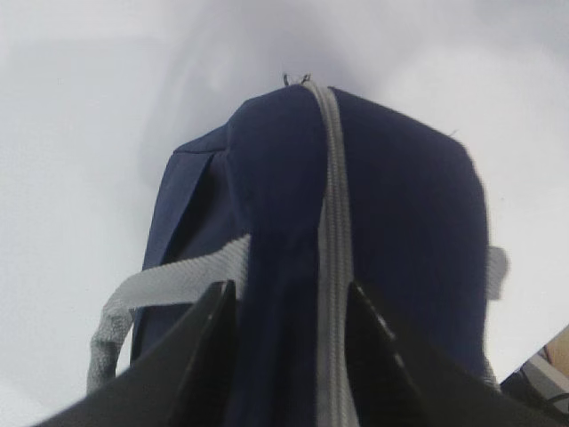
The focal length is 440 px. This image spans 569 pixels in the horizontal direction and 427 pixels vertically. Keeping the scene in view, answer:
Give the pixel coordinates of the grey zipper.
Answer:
(331, 223)

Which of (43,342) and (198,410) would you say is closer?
(198,410)

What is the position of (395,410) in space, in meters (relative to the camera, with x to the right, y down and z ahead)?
(0.019, 0.036, 0.076)

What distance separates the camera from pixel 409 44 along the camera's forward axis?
1.171ft

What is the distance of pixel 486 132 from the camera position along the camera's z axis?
366 millimetres

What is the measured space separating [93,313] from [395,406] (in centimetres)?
28.6

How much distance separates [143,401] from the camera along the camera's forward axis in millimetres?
66

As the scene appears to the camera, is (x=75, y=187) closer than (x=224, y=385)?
No

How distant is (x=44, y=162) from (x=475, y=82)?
1.117 ft

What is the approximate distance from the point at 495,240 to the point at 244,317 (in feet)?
1.003

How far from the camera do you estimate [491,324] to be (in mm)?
358

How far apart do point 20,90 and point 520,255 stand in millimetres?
407

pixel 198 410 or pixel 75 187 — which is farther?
pixel 75 187

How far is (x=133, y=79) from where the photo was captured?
321 mm

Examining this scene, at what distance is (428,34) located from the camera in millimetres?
360

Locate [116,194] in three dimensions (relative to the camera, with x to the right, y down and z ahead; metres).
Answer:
(-0.122, -0.004, 0.319)

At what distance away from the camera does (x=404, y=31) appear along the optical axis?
1.165 feet

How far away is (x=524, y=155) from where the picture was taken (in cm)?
37.1
